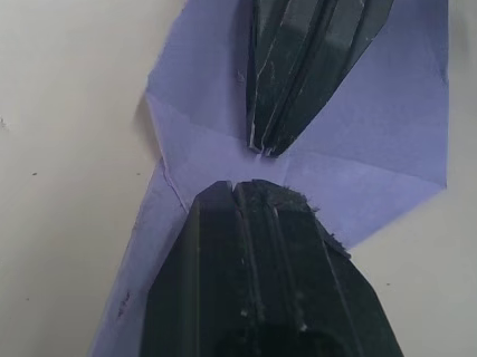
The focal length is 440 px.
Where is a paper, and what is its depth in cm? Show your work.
Position in the image: (368, 161)
Edge pixels: (162, 151), (410, 208)
Size in pixels = sqrt((410 - 162)^2 + (208 - 151)^2) = 254 px
Real size: about 6.3 cm
Distance = focal length * real size / size in pixels = 440 * 6.3 / 254 = 10.9 cm
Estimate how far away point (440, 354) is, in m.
0.10
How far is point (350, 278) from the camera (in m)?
0.07
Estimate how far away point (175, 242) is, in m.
0.08
